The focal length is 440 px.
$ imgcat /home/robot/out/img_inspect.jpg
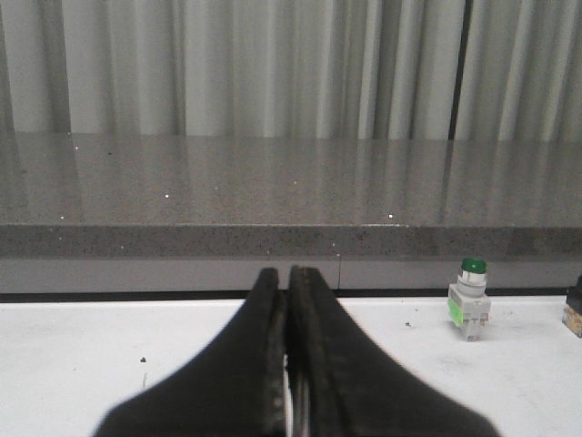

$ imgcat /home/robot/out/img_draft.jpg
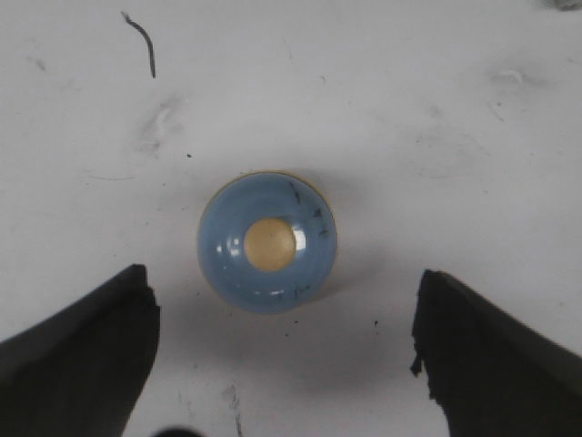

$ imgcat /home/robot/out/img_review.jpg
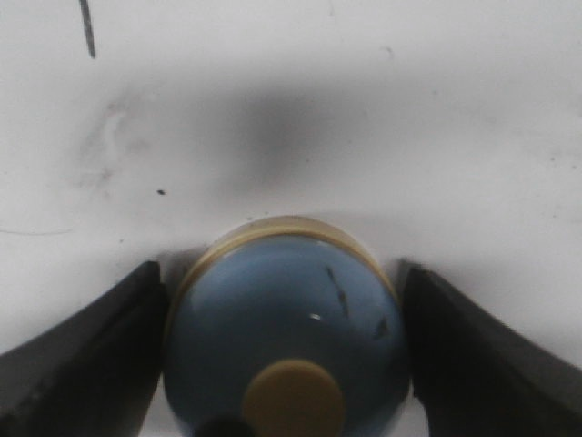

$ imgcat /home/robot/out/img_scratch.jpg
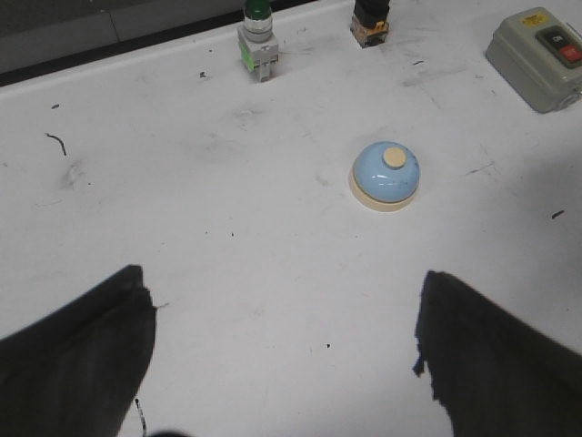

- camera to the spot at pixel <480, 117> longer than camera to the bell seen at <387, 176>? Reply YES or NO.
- YES
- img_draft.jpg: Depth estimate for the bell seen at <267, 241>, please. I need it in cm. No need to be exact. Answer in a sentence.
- The depth is 17 centimetres.
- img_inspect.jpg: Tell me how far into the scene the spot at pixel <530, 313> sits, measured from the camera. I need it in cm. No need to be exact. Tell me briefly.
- 53 centimetres.
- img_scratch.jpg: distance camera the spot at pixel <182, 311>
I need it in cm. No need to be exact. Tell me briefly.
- 35 centimetres from the camera.
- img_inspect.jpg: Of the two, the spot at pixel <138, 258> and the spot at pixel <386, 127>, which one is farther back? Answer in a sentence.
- The spot at pixel <386, 127> is further.
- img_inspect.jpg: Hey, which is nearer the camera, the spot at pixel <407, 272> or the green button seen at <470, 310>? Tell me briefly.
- the green button seen at <470, 310>
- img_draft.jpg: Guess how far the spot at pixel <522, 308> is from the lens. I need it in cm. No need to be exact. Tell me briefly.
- 21 centimetres, roughly.
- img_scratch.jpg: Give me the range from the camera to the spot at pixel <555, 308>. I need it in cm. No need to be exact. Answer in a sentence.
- Its depth is about 37 centimetres.
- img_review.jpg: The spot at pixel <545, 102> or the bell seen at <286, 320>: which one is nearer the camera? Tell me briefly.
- Closer: the bell seen at <286, 320>
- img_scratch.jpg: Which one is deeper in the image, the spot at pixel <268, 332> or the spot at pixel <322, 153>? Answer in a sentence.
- The spot at pixel <322, 153> lies farther out.
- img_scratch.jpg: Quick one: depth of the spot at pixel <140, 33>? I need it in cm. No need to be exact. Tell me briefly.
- 48 centimetres or so.
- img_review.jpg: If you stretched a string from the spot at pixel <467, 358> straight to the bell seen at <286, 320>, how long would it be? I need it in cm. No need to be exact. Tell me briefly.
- Estimated: 4 centimetres.
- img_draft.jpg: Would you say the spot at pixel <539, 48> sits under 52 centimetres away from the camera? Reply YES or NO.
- YES
